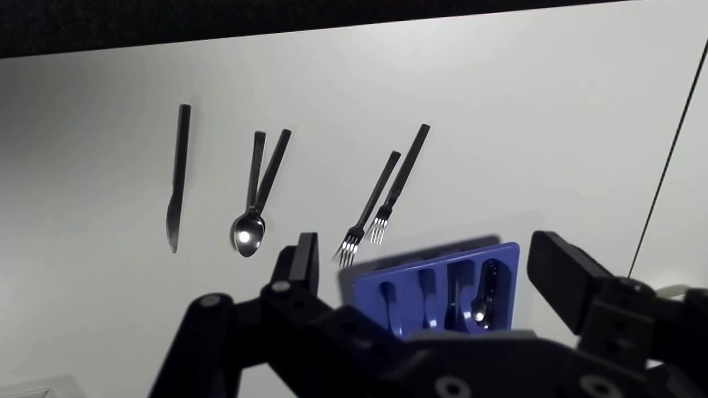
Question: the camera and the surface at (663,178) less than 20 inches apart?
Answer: No

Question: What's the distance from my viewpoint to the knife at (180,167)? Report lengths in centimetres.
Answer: Approximately 50.4 centimetres.

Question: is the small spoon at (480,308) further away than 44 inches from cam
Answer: No

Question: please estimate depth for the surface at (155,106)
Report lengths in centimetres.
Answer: Roughly 47.1 centimetres from the viewpoint.

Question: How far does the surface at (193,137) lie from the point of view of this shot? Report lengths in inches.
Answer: Around 19.5 inches.

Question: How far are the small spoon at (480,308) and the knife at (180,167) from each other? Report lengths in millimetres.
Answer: My estimate is 563 millimetres.

